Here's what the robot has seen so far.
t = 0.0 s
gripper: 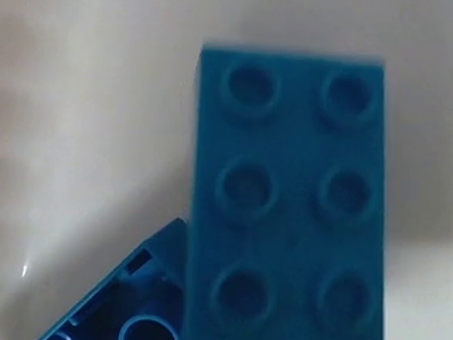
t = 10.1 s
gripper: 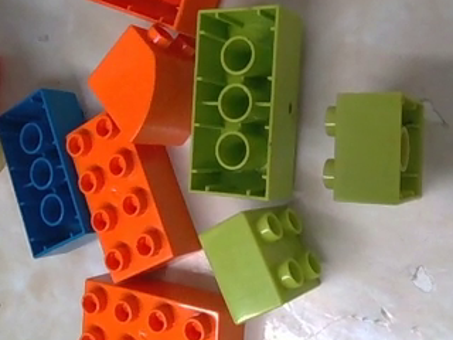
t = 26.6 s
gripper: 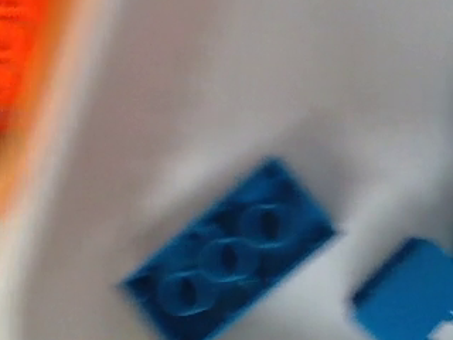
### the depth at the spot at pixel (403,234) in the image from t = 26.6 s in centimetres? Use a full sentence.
Seen from the camera, the spot at pixel (403,234) in the image from t = 26.6 s lies at a depth of 18.4 cm.

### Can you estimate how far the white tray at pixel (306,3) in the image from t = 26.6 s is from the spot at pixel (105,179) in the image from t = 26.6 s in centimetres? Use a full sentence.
Measured in 3D, the distance from the spot at pixel (105,179) in the image from t = 26.6 s to the white tray at pixel (306,3) in the image from t = 26.6 s is 9.6 cm.

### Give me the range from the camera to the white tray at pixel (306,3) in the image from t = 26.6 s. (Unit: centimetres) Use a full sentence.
Looking through the camera, the white tray at pixel (306,3) in the image from t = 26.6 s is about 19.5 cm away.

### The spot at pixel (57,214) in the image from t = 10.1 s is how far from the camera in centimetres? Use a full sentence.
From where the picture was taken, the spot at pixel (57,214) in the image from t = 10.1 s is about 23.7 cm away.

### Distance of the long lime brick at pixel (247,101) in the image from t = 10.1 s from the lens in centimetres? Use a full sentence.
The long lime brick at pixel (247,101) in the image from t = 10.1 s has a depth from the camera of 19.5 cm.

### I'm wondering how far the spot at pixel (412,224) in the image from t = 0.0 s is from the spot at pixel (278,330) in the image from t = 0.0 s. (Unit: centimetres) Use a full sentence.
The spot at pixel (412,224) in the image from t = 0.0 s lies at a distance from the spot at pixel (278,330) in the image from t = 0.0 s of about 4.2 cm.

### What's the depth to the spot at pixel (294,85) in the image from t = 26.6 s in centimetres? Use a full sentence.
The estimated depth of the spot at pixel (294,85) in the image from t = 26.6 s from the camera is 19.4 cm.

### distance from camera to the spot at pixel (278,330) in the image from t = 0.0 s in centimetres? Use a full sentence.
From where the picture was taken, the spot at pixel (278,330) in the image from t = 0.0 s is about 9.0 cm away.

